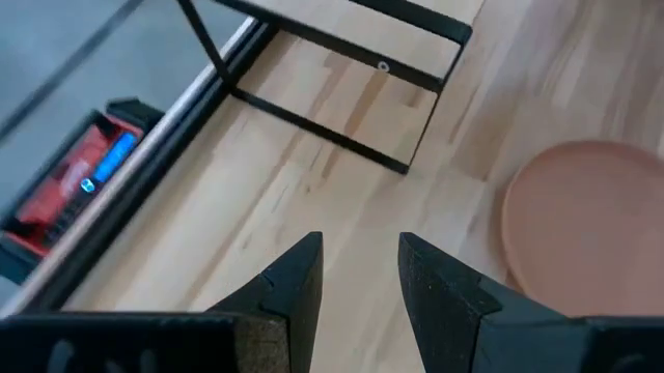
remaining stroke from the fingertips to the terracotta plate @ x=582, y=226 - 17.2 centimeters
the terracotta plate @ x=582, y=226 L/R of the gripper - right
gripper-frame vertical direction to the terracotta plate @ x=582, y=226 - down
